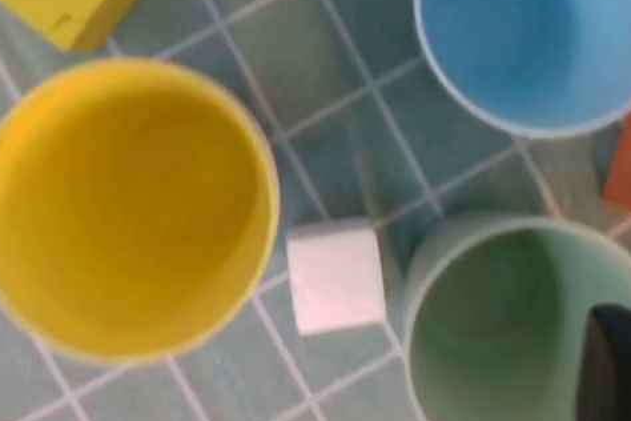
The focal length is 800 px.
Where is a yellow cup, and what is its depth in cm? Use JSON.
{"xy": [127, 195], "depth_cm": 29.9}
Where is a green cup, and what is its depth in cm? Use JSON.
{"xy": [502, 288], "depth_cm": 32.0}
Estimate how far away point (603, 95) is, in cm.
25.4
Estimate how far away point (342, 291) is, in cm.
29.1
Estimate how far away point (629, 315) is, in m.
0.11
